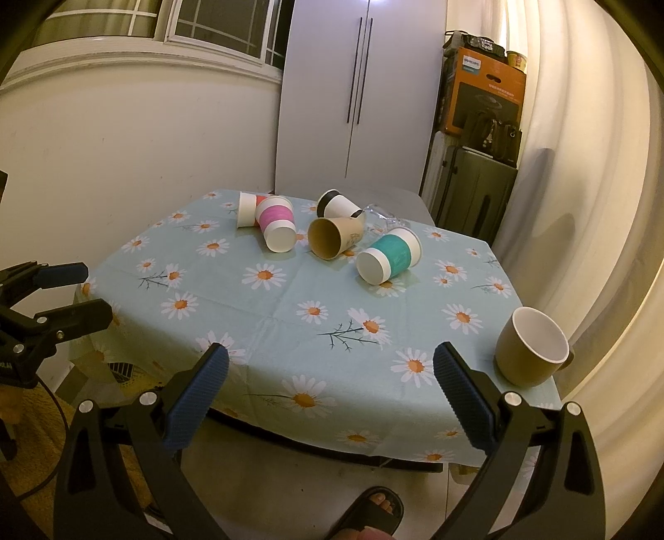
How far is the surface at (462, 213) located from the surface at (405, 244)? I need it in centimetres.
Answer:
Approximately 91.2 cm.
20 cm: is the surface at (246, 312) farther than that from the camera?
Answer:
Yes.
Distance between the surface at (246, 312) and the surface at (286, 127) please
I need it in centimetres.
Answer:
Approximately 158.0 cm.
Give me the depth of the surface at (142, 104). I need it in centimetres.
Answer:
Approximately 51.4 cm.
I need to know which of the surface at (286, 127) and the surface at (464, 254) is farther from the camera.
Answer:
The surface at (286, 127).
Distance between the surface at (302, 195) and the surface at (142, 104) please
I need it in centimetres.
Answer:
Approximately 128.7 cm.
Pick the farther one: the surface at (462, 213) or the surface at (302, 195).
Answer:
The surface at (302, 195).
